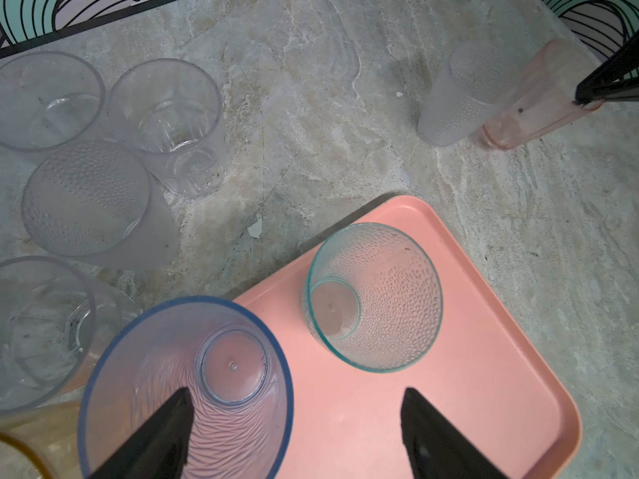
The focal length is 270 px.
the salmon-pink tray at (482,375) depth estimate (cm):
25.9
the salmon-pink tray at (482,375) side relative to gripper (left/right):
right
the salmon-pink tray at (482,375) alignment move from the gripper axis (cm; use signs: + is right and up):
(17.9, -13.5)
